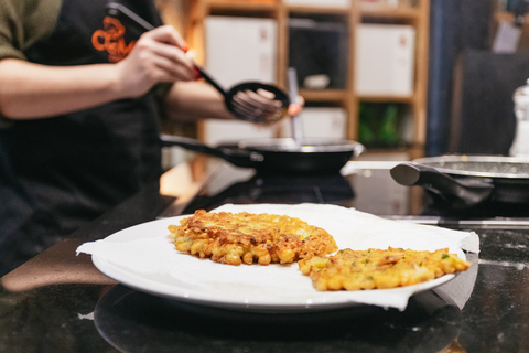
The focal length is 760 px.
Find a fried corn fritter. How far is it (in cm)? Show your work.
Position in the image: (379, 267)
Endpoints: (302, 271), (470, 263)
Size in pixels = √((470 − 302)² + (271 − 263)²) = 168 px
Real size ≈ 11.4 cm
Distance from the camera = focal length × real size ÷ size in pixels = 760 × 11.4 ÷ 168 = 51.6 cm
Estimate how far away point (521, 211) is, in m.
0.73
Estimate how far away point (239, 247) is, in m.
0.55
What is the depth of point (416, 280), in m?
0.50
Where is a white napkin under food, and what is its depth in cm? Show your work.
Position in the image: (272, 279)
Endpoints: (77, 249), (477, 249)
Size in pixels = 477 − 77 = 400 px
Real size ≈ 28.5 cm
Distance from the camera = focal length × real size ÷ size in pixels = 760 × 28.5 ÷ 400 = 54.1 cm
